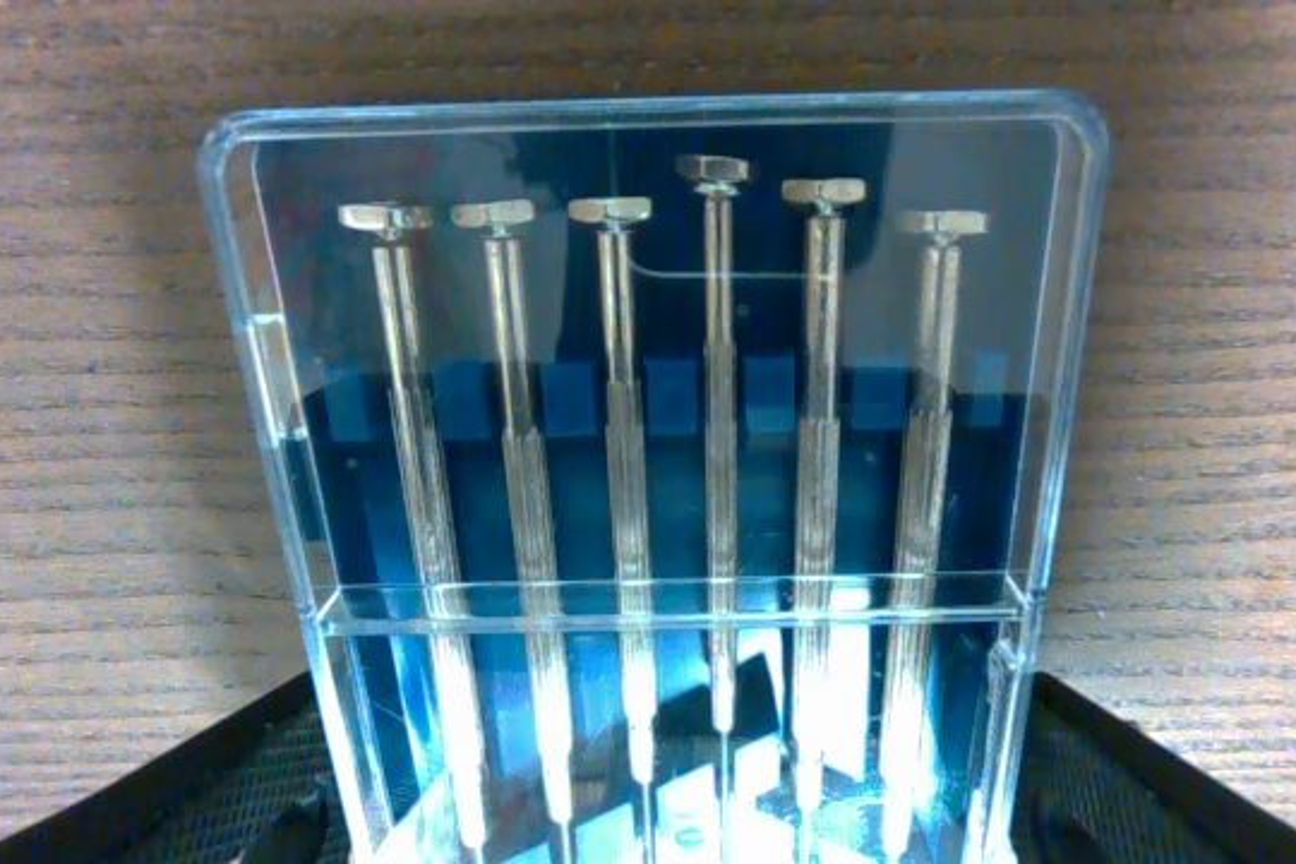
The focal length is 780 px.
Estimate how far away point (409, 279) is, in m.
0.07
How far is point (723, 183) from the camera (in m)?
0.07
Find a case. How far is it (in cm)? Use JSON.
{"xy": [661, 337], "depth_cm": 7.3}
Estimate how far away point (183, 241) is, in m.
0.08
